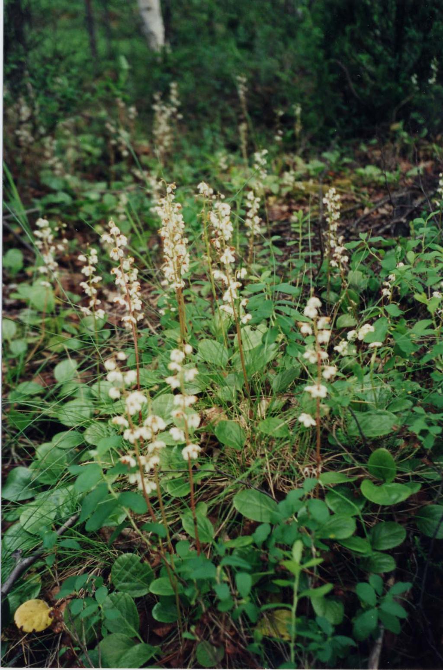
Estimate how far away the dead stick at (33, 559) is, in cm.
52.8
